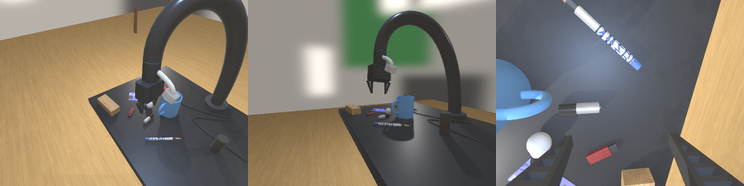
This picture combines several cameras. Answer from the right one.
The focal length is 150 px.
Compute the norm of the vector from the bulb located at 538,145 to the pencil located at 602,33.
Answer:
roughly 0.152 m
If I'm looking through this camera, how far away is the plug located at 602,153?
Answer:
roughly 0.217 m
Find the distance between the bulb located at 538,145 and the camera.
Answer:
roughly 0.179 m
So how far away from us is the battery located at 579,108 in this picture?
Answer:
roughly 0.186 m
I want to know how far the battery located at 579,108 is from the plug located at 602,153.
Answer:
roughly 0.079 m
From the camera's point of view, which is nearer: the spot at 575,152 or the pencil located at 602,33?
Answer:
the pencil located at 602,33
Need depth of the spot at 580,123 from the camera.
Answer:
roughly 0.207 m
